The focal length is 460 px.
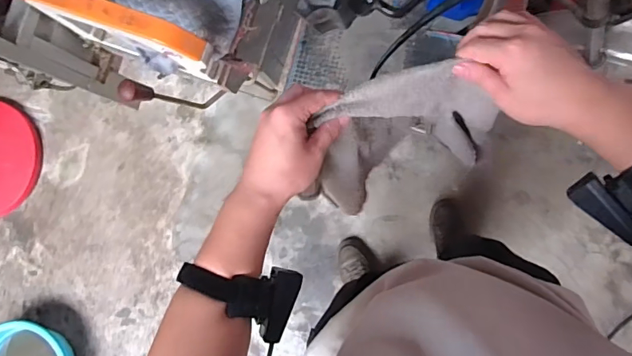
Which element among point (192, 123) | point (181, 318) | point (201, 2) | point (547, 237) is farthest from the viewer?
point (192, 123)

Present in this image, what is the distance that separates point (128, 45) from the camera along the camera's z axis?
3.103 feet

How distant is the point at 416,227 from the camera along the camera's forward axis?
147.1 centimetres

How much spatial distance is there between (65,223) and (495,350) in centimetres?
170.7

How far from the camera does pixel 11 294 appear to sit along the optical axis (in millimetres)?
1677

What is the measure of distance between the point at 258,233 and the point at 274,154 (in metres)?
0.07

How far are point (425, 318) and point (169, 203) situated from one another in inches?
54.27

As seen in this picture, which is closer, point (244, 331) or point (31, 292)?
point (244, 331)

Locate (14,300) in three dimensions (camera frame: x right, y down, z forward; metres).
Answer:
(-1.088, 0.442, 1.675)

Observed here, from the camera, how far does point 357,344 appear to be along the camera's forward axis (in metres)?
0.42

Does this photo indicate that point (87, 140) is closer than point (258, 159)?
No

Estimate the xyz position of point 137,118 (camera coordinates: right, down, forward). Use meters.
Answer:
(-0.640, -0.213, 1.664)

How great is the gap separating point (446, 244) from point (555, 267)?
0.34m

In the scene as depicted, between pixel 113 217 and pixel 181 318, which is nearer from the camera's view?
pixel 181 318

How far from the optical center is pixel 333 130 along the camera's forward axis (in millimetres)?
474

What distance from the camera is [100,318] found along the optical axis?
1.66m

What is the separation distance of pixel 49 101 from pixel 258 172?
1.64 m

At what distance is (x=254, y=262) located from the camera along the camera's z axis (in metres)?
0.43

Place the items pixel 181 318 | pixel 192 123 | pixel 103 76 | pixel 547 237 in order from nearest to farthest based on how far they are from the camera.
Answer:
pixel 181 318 < pixel 103 76 < pixel 547 237 < pixel 192 123

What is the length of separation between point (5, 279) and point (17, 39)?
118.4 cm

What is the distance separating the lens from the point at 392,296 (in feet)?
1.44

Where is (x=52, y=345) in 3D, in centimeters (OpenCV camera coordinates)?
(-87.4, 55.4, 153.7)

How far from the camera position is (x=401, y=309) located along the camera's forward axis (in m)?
0.42
